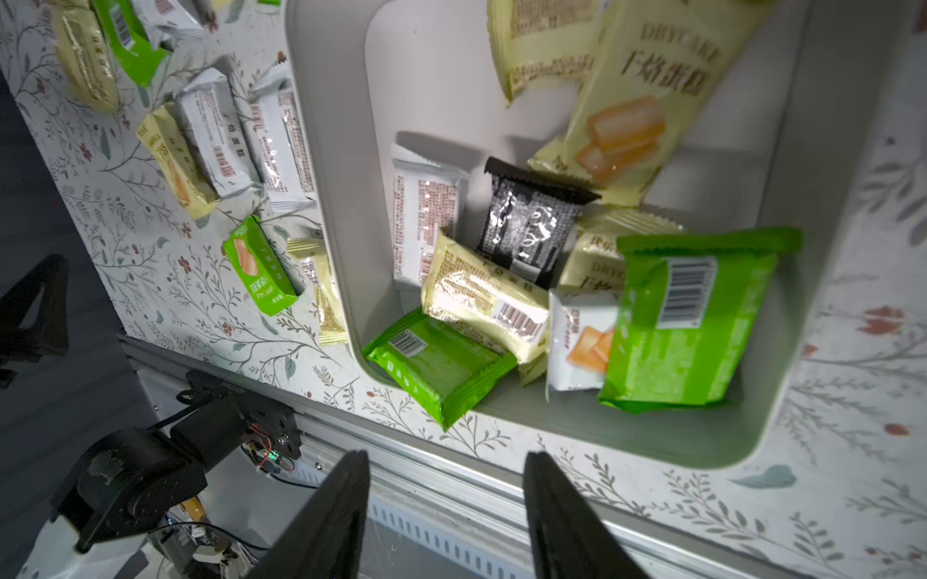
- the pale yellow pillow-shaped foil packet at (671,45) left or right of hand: right
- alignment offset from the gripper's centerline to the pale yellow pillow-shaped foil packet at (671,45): right by 7.1 cm, up by 10.5 cm
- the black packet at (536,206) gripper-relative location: right by 3.9 cm, up by 5.1 cm, forward by 8.6 cm
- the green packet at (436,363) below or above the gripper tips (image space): above
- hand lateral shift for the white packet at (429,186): left by 1.2 cm
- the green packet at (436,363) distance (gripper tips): 7.7 cm
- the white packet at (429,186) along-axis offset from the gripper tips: 11.7 cm
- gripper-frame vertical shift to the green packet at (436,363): down by 2.3 cm
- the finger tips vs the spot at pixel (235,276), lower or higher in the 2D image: lower
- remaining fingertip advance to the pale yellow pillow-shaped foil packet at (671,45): 6.4 cm
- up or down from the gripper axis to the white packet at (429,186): up
